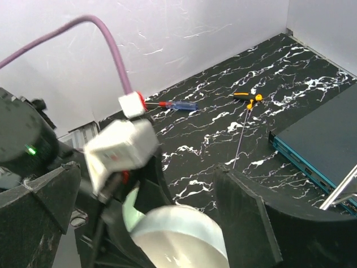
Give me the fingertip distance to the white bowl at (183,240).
roughly 4.5 in

